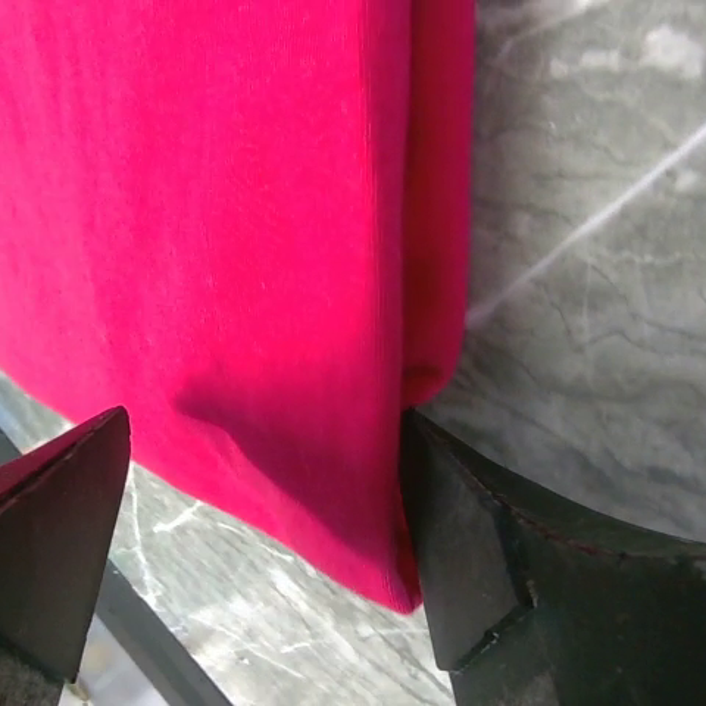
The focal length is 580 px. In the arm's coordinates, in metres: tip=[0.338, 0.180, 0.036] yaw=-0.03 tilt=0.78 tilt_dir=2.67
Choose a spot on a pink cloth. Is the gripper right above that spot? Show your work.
Pink cloth: pixel (197, 202)
Spot straight below the gripper: (261, 421)
Error right in the image ≈ -0.017 m
Error up in the image ≈ 0.055 m
Image right, in the arm's axes = (cos(yaw), sin(yaw)) = (cos(-0.03), sin(-0.03)) = (1.000, -0.030)
Image up, in the arm's axes = (-sin(yaw), cos(yaw)) = (0.030, 1.000)
Move = error right × image right + error up × image up = -0.017 × (1.000, -0.030) + 0.055 × (0.030, 1.000) = (-0.015, 0.056) m
New position = tip + move = (0.338, 0.180) + (-0.015, 0.056) = (0.323, 0.236) m
Distance to move = √((-0.015)² + 0.056²) = 0.058 m
Lined up (within 0.02 m)? 0.058 ≥ 0.02, so no
